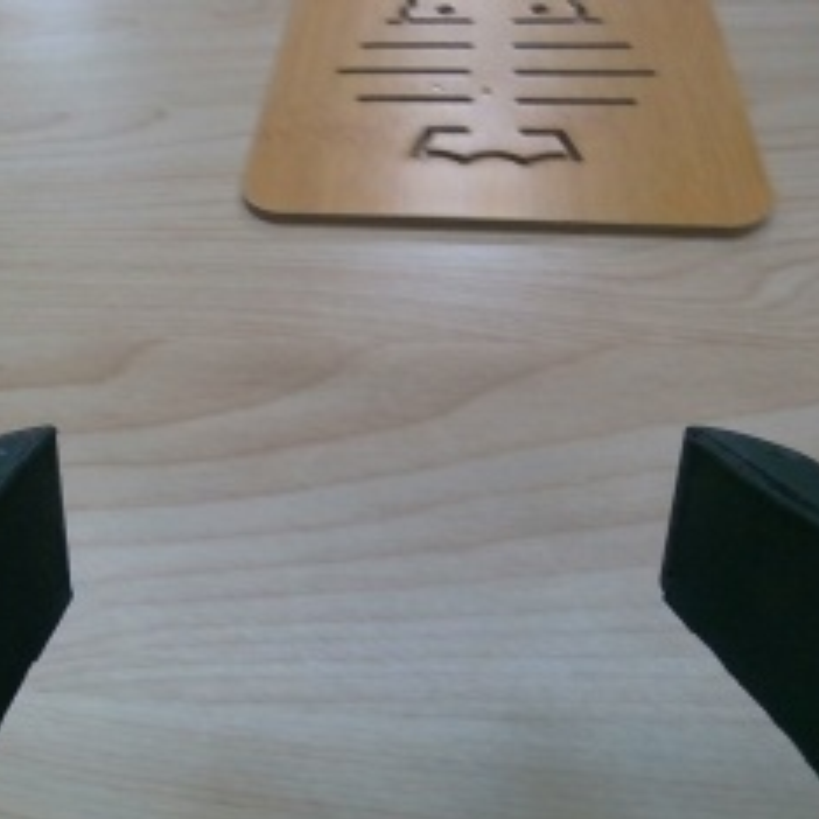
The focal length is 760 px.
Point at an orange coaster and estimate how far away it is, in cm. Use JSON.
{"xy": [509, 113], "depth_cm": 22.4}
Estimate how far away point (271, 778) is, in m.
0.131
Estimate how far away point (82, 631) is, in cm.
14.8
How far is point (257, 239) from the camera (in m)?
0.207
